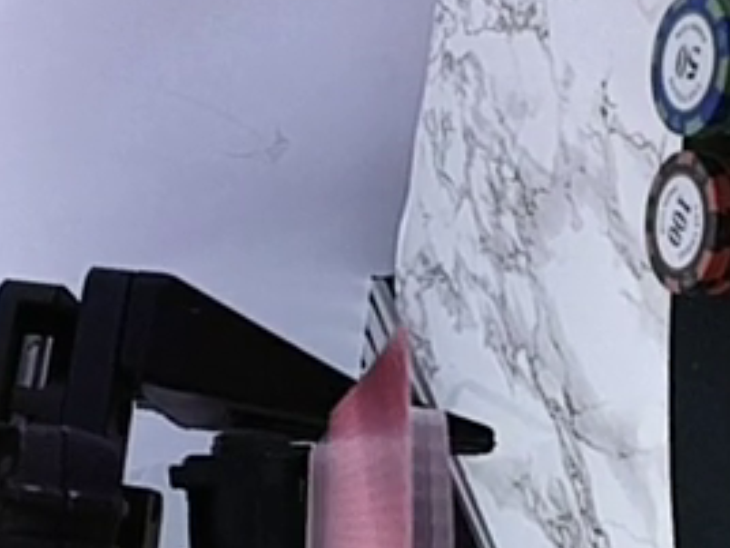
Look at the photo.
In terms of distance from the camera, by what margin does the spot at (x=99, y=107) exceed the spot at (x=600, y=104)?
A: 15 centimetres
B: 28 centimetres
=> B
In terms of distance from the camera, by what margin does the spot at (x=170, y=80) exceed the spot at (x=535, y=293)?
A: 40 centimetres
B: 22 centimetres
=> B
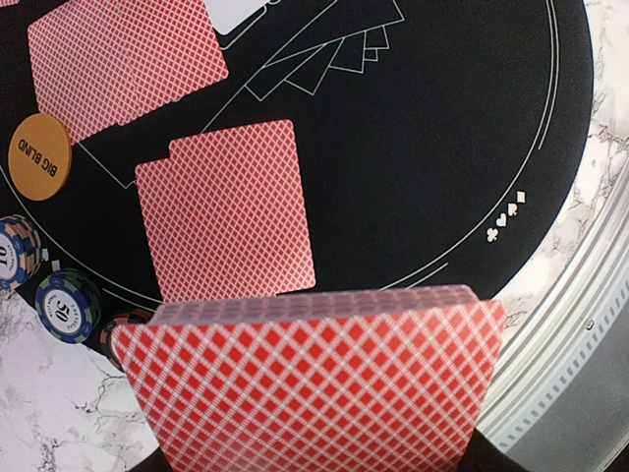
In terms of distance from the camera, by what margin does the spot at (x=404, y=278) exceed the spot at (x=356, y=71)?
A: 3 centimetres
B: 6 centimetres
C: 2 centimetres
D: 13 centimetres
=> A
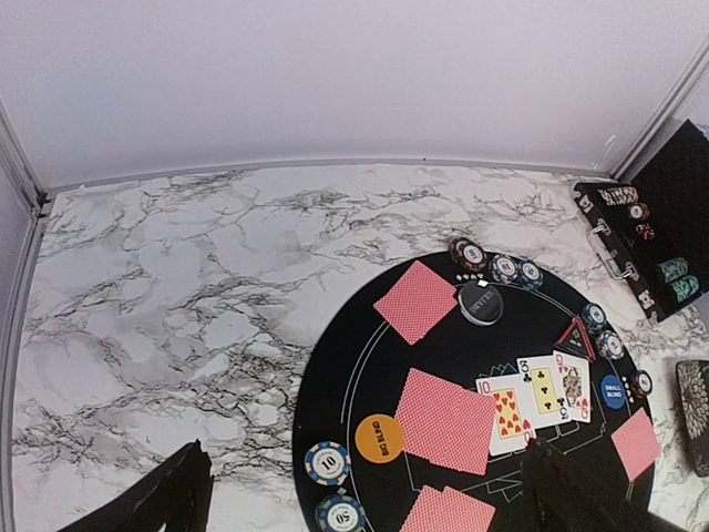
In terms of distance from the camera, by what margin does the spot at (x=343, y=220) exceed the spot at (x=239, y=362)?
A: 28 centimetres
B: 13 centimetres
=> B
